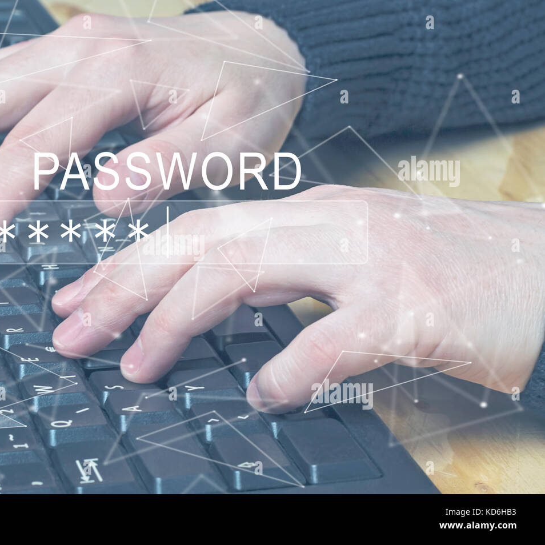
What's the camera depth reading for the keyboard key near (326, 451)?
26.0 cm
